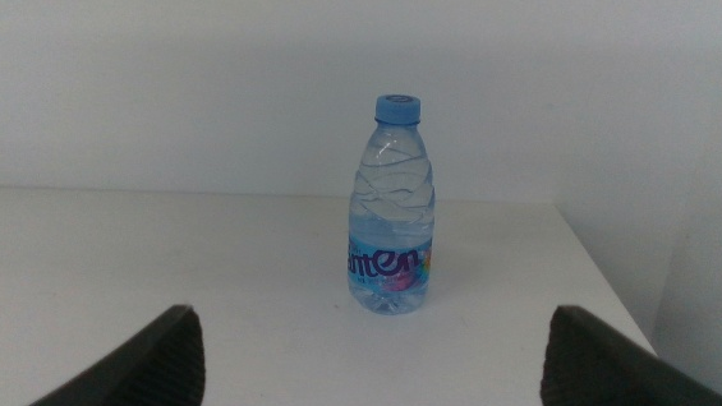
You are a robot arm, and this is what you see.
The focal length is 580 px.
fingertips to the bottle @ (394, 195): 31.2 centimeters
